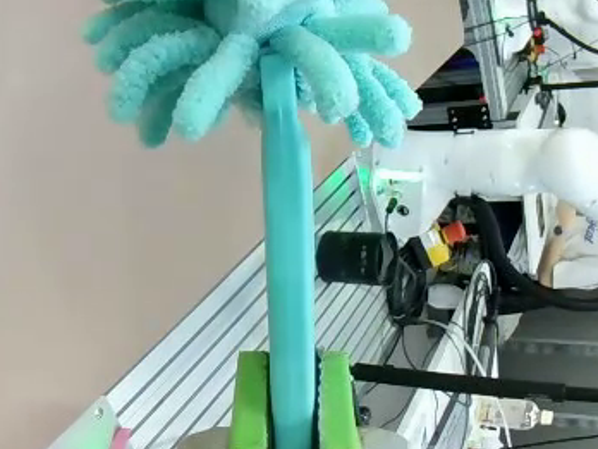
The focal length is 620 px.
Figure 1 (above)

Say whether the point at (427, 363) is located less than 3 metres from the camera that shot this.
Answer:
yes
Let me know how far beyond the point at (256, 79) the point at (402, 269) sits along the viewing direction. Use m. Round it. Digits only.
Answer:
1.04
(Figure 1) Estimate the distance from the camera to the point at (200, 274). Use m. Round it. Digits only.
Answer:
0.48
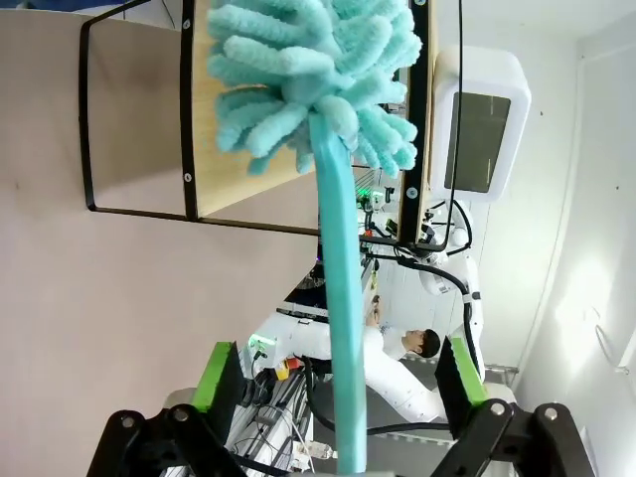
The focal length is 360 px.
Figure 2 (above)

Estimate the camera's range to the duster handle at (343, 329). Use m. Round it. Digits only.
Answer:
0.12
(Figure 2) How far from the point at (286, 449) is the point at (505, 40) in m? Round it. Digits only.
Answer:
3.58
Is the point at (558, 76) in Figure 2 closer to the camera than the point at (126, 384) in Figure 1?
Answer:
no
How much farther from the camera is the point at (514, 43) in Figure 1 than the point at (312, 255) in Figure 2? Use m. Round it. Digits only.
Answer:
0.87
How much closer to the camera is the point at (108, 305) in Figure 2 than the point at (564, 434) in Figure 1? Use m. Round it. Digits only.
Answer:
2.57
